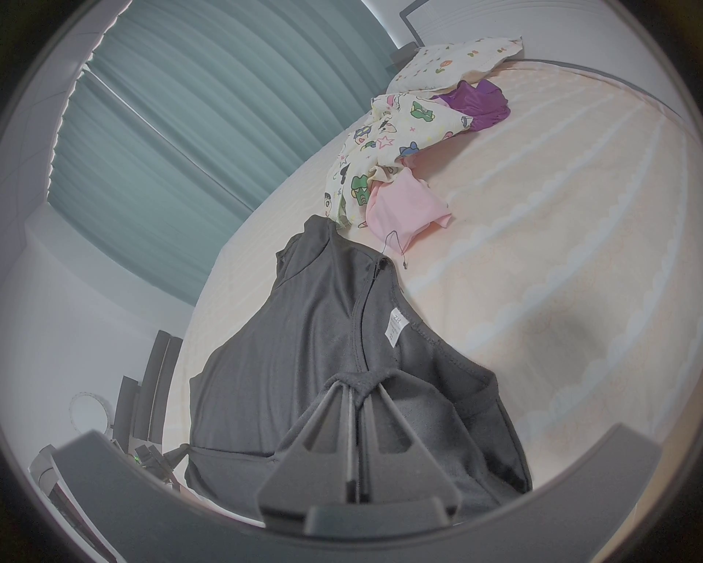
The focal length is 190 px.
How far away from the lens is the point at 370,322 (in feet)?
0.640

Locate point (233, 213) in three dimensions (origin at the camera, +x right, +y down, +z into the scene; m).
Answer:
(-1.013, -0.581, 1.415)

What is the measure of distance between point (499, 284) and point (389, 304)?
0.105 metres

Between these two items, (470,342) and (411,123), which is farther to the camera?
(411,123)

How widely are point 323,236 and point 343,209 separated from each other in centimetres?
5.6

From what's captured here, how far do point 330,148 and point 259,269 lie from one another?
670 millimetres

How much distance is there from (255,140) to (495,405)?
5.435 feet

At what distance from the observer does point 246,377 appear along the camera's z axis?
0.881ft

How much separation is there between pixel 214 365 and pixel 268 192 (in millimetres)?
1396

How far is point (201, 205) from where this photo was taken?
50.61 inches

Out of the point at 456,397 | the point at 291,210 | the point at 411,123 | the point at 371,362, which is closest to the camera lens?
the point at 456,397

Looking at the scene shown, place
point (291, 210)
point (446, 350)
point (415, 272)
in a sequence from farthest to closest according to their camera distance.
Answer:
point (291, 210), point (415, 272), point (446, 350)

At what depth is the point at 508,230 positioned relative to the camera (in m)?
0.151

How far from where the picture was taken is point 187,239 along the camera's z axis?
56.66 inches

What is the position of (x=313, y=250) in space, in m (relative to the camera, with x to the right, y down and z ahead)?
(-0.063, -0.051, 0.310)

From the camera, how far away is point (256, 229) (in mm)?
772

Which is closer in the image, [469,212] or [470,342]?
[470,342]

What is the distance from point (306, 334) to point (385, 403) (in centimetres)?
17.7

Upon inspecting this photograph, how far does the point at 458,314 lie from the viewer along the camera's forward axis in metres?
0.148

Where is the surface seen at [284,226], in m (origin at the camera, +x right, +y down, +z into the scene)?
(-0.194, -0.157, 0.522)

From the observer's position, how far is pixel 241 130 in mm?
994

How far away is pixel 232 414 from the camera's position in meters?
0.245
